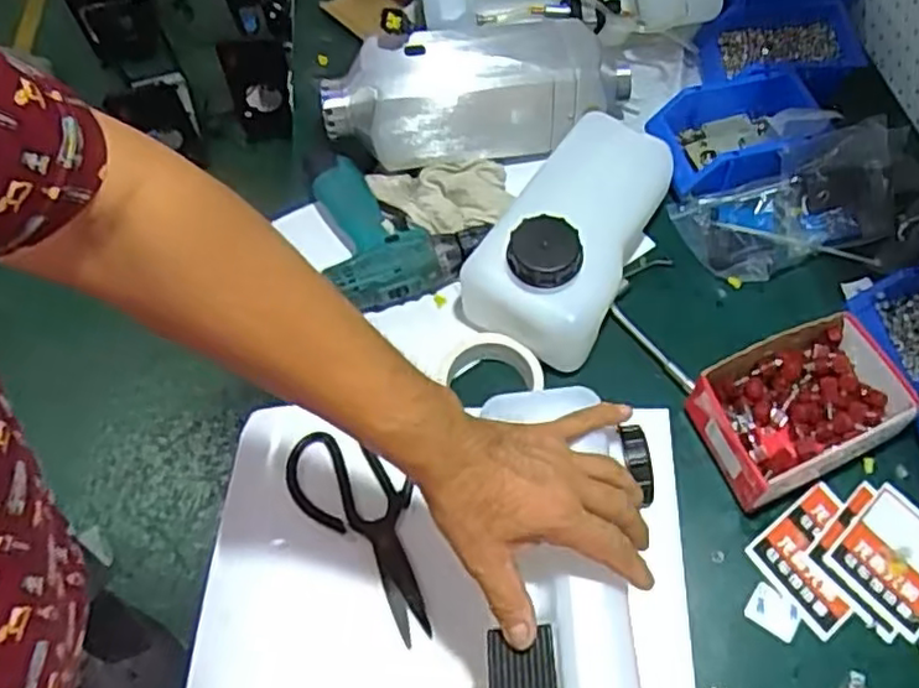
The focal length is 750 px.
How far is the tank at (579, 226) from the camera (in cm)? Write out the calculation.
Edges: (619, 120), (510, 338)
True size ≈ 24.4 cm
Size in the image = sqrt((619 - 510)^2 + (338 - 120)^2) = 244 px
Depth = focal length * true size / size in the image = 750 * 24.4 / 244 = 75.0 cm
